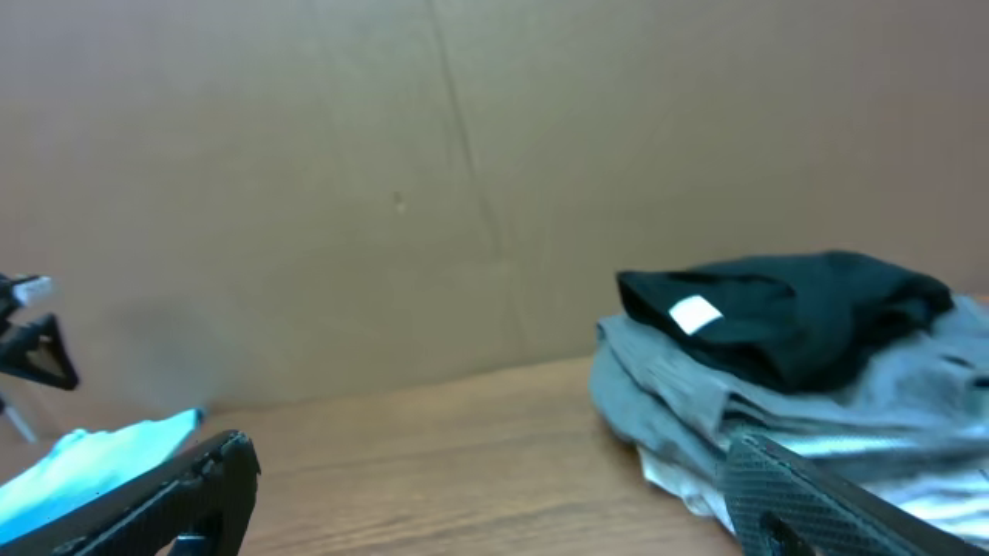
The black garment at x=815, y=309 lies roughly 366 millimeters from the fingertips.
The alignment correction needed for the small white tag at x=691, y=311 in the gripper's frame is 175 millimeters to the right and 140 millimeters down.
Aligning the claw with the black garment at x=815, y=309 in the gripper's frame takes 240 millimeters to the right and 105 millimeters down.
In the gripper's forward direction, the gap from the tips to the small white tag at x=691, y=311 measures 317 millimeters.
